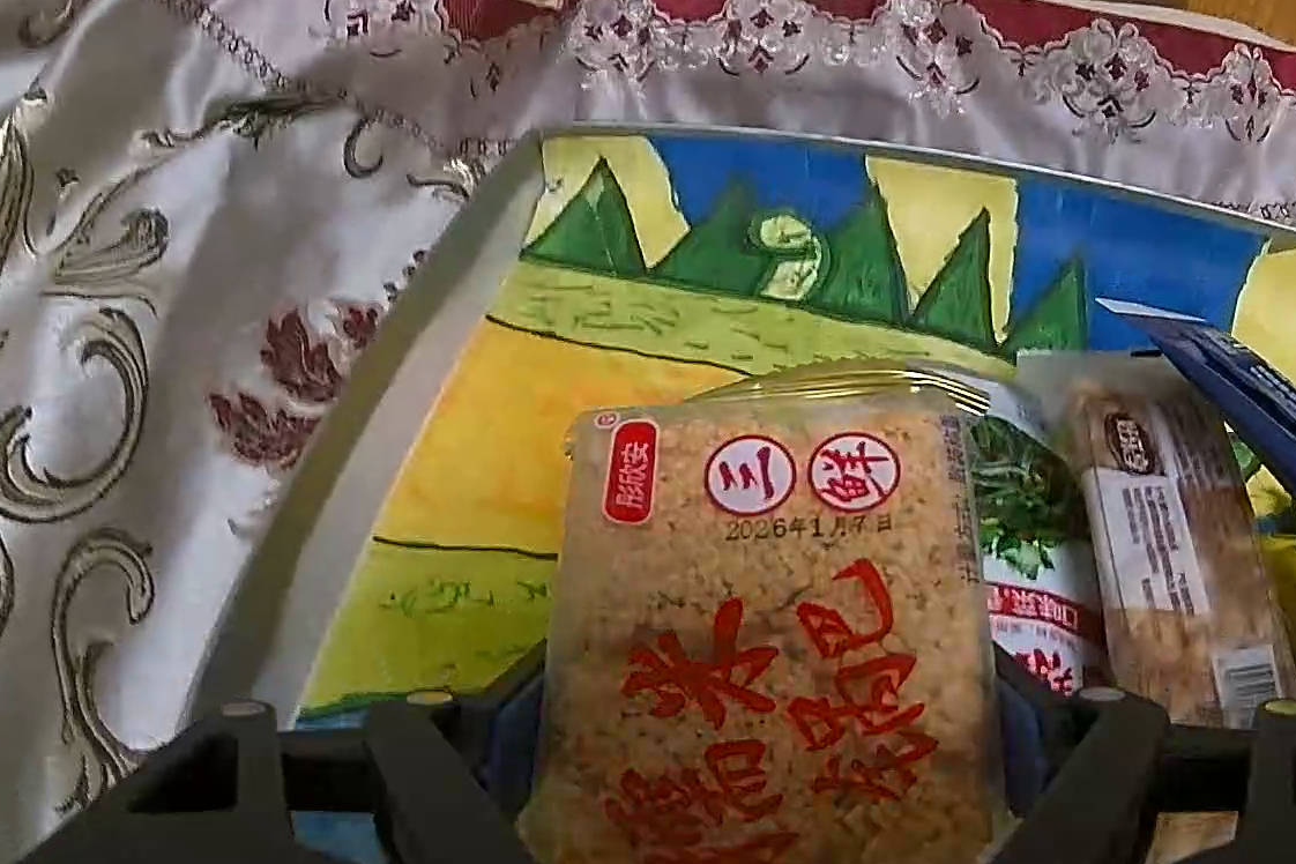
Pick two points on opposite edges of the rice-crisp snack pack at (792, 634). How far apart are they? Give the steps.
True size ≈ 6.8 cm
Endpoints: (548, 637), (989, 633)
Size in pixels = √((989 − 548)² + (637 − 633)²) = 441 px
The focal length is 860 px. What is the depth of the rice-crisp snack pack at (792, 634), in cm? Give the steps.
Distance from the camera = focal length × true size / size in pixels = 860 × 6.8 / 441 = 13.3 cm
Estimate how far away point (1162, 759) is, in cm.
8.5
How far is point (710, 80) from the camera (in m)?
0.314
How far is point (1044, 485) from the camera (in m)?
0.203
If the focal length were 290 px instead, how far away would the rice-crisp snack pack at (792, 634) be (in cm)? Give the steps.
Distance from the camera = focal length × true size / size in pixels = 290 × 6.8 / 441 = 4.5 cm
